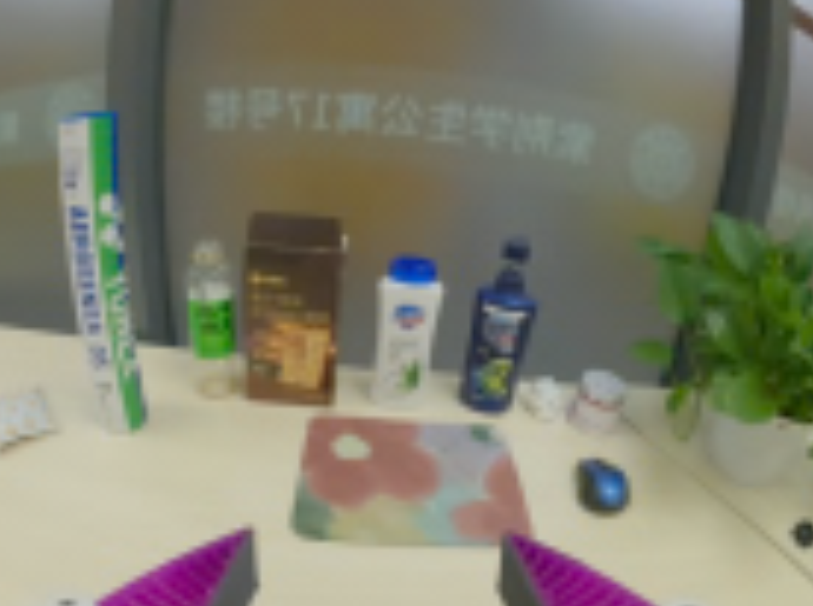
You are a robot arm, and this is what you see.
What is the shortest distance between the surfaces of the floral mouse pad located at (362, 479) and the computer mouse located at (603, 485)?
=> 0.07 meters
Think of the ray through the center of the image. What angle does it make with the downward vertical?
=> 65°
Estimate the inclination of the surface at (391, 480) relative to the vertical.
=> 90°
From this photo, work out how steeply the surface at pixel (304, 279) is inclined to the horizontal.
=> 89°
